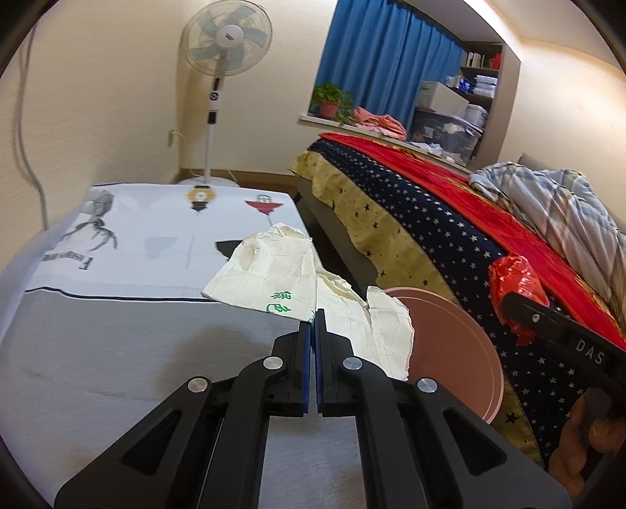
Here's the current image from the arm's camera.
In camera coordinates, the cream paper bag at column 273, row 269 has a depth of 14.5 cm.
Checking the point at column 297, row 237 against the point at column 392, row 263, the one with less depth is the point at column 297, row 237.
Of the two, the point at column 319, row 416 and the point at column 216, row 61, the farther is the point at column 216, row 61.
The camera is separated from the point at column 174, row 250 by 30.9 cm.
